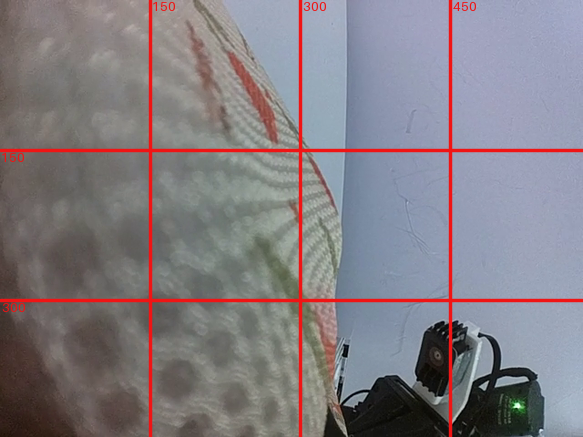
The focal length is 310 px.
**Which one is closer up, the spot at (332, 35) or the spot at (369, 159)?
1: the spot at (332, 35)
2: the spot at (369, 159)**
1

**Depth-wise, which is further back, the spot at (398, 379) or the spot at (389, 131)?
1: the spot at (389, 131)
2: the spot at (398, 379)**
1

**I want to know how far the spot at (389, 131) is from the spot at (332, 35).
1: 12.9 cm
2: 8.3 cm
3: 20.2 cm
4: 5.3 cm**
3

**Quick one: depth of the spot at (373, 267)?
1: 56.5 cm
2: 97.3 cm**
1

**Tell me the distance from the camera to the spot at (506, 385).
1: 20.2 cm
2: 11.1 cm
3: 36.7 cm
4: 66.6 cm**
1

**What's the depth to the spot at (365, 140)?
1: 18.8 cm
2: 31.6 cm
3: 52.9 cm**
3

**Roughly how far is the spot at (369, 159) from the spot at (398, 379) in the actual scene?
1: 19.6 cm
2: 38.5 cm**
2

